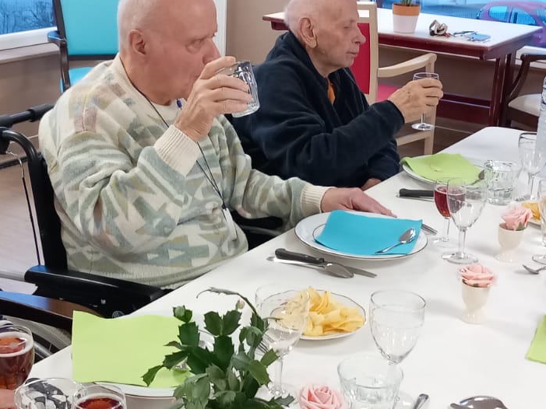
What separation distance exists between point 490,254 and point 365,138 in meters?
0.64

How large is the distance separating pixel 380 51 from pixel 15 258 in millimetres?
2749

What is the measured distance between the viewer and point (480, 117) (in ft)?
18.5

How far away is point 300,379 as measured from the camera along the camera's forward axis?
140cm

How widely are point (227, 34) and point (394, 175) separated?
12.9 feet

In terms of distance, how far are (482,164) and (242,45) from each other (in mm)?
4001

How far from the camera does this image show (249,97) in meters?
1.86

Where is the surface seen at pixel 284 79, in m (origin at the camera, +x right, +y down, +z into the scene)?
(0.03, -0.35, 2.60)

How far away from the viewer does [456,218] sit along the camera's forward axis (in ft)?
6.12

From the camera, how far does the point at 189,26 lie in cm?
202

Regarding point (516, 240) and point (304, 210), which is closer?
point (516, 240)

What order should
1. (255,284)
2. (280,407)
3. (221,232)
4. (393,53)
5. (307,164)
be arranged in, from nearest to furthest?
(280,407)
(255,284)
(221,232)
(307,164)
(393,53)

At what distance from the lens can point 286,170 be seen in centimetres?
256

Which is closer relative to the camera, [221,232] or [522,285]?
[522,285]

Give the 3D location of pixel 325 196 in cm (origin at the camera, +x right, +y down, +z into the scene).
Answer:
(13, -2, 224)

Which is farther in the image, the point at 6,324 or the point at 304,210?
the point at 304,210

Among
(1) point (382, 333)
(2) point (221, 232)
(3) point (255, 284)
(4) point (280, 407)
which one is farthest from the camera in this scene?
(2) point (221, 232)

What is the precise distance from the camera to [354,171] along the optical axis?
2.67 m

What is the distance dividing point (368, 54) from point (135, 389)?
3336mm

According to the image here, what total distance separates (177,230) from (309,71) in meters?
0.82

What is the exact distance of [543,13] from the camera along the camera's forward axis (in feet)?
18.8

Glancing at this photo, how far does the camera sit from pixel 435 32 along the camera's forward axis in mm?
4779

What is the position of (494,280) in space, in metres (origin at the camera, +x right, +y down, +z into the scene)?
(0.39, 0.13, 1.64)
